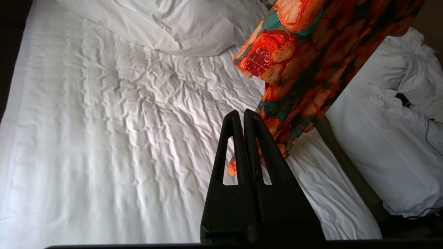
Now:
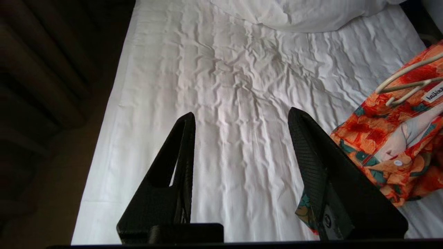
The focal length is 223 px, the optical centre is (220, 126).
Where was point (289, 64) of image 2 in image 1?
[184, 81]
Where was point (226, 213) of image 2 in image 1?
[142, 202]
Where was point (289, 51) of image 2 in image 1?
[183, 71]
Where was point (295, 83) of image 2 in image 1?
[189, 95]
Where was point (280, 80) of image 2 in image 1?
[177, 93]
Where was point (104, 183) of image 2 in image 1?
[6, 201]
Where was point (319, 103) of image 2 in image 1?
[209, 108]
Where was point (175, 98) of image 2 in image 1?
[82, 113]
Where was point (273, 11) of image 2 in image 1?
[167, 39]
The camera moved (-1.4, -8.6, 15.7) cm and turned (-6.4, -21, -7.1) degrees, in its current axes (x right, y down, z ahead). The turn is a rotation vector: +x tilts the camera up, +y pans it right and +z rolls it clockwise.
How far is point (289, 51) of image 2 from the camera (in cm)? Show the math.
In image 1: (183, 71)
Lens distortion: small
Corrected for the turn = (183, 71) rotated by (6.4, 21, 7.1) degrees = (275, 43)
Shift in x = 275 - 289 = -14 px
Pixels from centre = 275 - 220 = 55 px
Depth = (focal length * move right - pixels from centre * move ahead) / shift = (223 * (-1.4) - 55 * 15.7) / (-14) = (-312.2 - 863.5) / (-14) = -1175.7 / (-14) = 84.0 cm
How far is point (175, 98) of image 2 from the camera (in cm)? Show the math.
In image 1: (82, 113)
Lens distortion: small
Corrected for the turn = (82, 113) rotated by (6.4, 21, 7.1) degrees = (180, 81)
Shift in y = 81 - 98 = -17 px
Pixels from centre = 81 - 126 = -45 px
Depth = (focal length * move down - pixels from centre * move ahead) / shift = (223 * (-8.6) - (-45) * 15.7) / (-17) = (-1917.8 - (-706.5)) / (-17) = -1211.3 / (-17) = 71.3 cm
